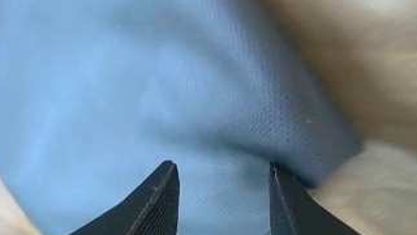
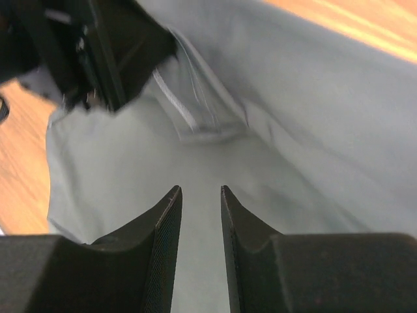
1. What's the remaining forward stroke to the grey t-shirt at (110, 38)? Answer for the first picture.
63 millimetres or so.
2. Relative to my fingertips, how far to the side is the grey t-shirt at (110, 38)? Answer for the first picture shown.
About 43 millimetres to the left.
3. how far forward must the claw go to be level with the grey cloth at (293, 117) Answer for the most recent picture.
I'd say 57 millimetres.
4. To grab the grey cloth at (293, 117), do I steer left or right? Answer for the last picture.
Right, as far as I can tell.
